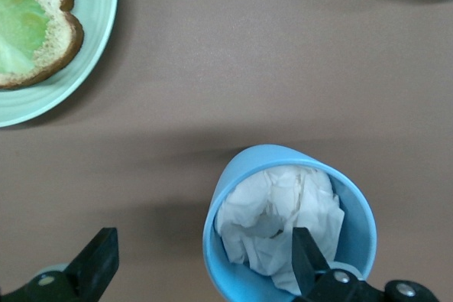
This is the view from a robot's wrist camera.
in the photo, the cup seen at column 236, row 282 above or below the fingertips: below
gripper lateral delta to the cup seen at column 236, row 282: 1.6 centimetres to the right
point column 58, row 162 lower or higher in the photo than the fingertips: higher
